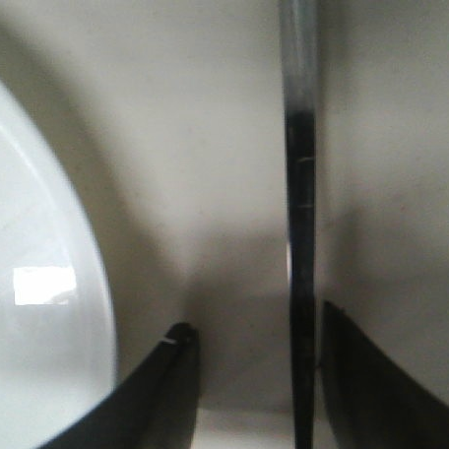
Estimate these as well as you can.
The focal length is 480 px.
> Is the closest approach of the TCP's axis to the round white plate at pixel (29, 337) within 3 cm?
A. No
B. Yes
A.
